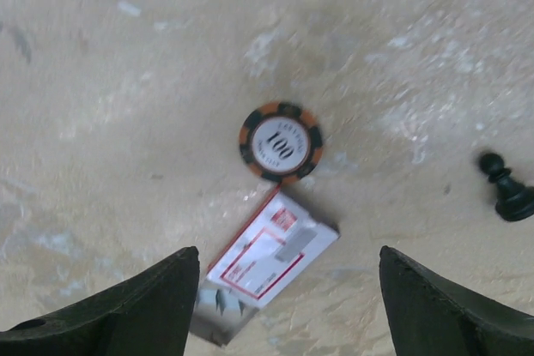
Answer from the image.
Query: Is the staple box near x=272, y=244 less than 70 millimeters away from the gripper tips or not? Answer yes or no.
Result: Yes
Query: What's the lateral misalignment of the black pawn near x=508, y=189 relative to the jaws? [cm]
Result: Right by 10.3 centimeters
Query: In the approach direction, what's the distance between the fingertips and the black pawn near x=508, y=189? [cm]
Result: 4.2 centimeters
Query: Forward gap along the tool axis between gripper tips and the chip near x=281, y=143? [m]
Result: 0.061 meters
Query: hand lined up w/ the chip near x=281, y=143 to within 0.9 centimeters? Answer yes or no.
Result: No
